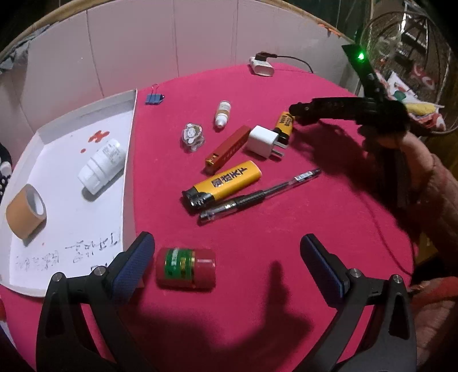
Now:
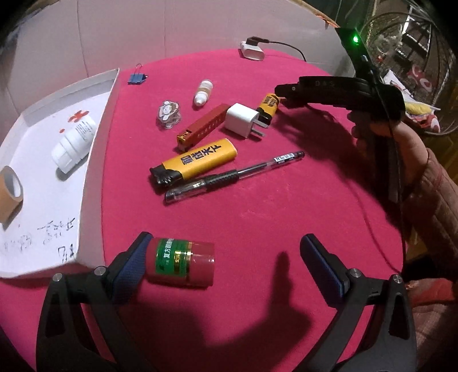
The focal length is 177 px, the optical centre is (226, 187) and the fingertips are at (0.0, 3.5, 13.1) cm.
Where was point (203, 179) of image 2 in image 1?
[233, 200]
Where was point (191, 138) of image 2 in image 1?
[218, 162]
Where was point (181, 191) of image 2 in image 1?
[214, 211]
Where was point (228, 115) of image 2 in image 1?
[251, 138]
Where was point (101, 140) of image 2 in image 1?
[130, 163]
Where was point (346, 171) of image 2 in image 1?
[357, 184]
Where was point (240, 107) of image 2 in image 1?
[260, 129]
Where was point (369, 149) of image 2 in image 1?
[378, 162]
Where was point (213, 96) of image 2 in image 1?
[232, 117]
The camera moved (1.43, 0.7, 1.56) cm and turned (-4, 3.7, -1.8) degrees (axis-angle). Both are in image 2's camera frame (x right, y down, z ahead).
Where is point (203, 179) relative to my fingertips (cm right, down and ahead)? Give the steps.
Same point in image 1: (233, 200)
Lens distortion: small
Corrected for the turn = (233, 200) rotated by (4, -3.7, 1.8) degrees = (221, 188)
Parallax in x = 221 - 203 = 18 px
Pixels from centre = 221 - 226 = -5 px
Depth = (focal length × move right - pixels from centre × move ahead) / parallax = (177 × 1.43 - (-5) × 1.56) / 18 = (253.11 - (-7.8)) / 18 = 260.91 / 18 = 14.5 cm
Right of the camera = (x - centre x) × depth / focal length = (203 - 226) × 14.5 / 177 = -1.9 cm
Down from the camera = (y - centre y) × depth / focal length = (179 - 187) × 14.5 / 177 = -0.7 cm
From the fingertips = (right, down, depth) - fingertips = (-1.9, -0.7, 14.5) - (0.0, 3.5, 13.1) = (-1.9, -4.2, 1.4) cm
Is that point where the fingertips would close? no
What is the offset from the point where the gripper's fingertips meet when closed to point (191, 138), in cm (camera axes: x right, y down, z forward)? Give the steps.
Same point in image 1: (218, 162)
Lens distortion: too large to triangulate
Depth by eye ≈ 16.0 cm
Right of the camera ≈ -3.3 cm
Down from the camera ≈ -4.6 cm
From the fingertips = (right, down, depth) - fingertips = (-3.3, -4.6, 16.0) - (0.0, 3.5, 13.1) = (-3.3, -8.1, 2.9) cm
Is that point where the fingertips would close? no
